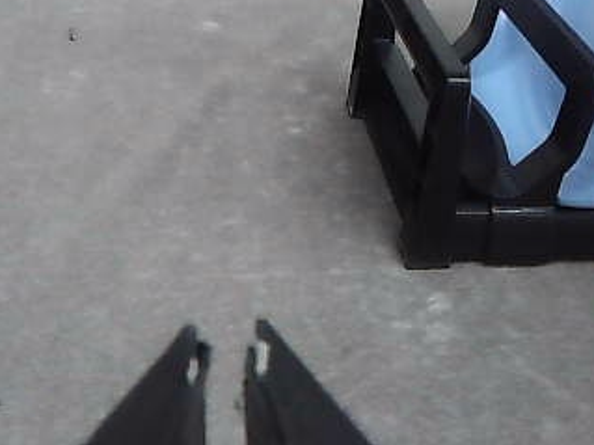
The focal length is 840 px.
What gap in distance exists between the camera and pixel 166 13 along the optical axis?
1.568ft

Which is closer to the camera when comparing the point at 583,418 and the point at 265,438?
the point at 265,438

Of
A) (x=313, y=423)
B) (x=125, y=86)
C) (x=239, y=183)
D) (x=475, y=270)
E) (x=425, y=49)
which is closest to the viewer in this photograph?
(x=313, y=423)

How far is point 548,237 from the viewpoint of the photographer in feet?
1.059

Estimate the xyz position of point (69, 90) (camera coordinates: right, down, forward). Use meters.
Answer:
(-0.111, -0.064, 0.401)

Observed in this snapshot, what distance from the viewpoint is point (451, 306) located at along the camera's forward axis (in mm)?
307

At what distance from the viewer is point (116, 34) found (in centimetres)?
45.2

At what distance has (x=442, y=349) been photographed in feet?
0.950

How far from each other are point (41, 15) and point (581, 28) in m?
0.283

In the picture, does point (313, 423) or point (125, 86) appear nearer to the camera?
point (313, 423)

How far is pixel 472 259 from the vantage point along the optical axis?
327 mm

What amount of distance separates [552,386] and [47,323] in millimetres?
164

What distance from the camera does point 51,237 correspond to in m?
0.314

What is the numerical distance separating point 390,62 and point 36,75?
0.574 ft

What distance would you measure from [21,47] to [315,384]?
37.2 cm

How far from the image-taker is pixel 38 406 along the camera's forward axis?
9.95 inches

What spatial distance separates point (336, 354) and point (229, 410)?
0.140 feet

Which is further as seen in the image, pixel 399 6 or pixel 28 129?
pixel 28 129

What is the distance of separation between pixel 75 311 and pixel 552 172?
0.176m

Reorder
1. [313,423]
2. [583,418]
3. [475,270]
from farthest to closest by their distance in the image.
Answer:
[475,270], [583,418], [313,423]

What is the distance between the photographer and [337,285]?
0.309 metres

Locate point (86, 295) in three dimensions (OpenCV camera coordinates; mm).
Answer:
(-73, 25, 292)

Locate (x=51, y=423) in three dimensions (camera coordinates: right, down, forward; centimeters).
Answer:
(-7.2, 5.9, 24.9)
